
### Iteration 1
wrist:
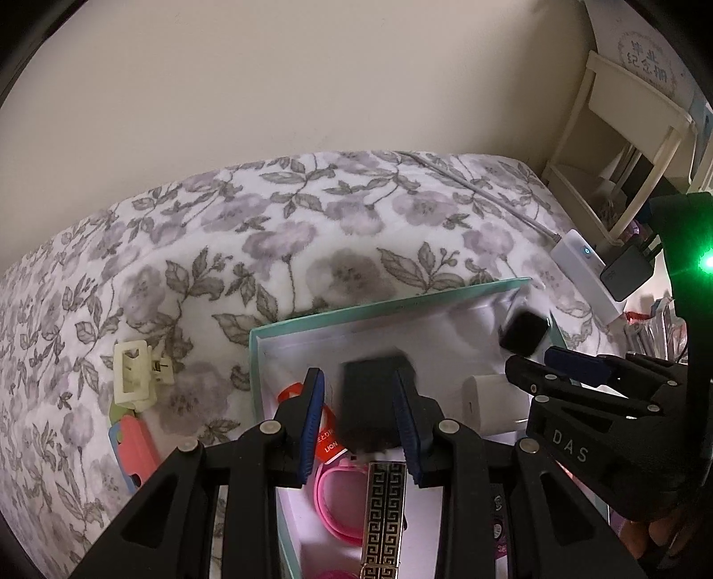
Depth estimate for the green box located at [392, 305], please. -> 18.7cm

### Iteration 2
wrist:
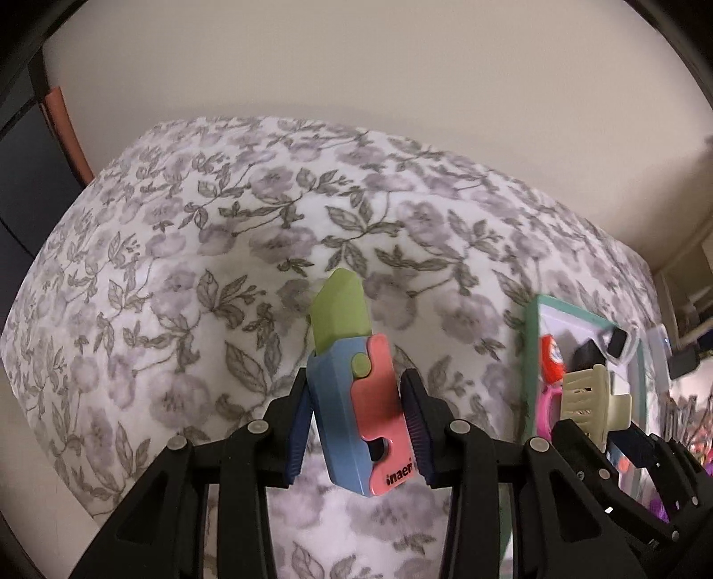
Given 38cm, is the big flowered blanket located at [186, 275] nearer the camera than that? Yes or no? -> Yes
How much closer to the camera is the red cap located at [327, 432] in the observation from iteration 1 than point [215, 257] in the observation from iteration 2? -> 12.2cm
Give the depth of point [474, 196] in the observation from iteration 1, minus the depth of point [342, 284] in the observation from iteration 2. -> 17.4cm
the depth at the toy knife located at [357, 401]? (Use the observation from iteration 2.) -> 10.4cm
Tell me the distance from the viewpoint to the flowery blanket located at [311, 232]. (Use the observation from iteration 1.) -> 25.1cm
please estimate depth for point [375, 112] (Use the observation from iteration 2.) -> 38.0cm
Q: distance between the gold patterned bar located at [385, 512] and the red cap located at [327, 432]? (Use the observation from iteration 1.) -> 5.8cm
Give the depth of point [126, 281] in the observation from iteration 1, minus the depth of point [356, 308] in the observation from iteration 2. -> 9.7cm
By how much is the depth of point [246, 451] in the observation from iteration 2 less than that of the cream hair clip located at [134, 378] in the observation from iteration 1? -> 8.6cm
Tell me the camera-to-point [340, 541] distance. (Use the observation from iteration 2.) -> 15.9cm
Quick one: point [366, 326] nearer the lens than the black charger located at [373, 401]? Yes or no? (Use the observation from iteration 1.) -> No
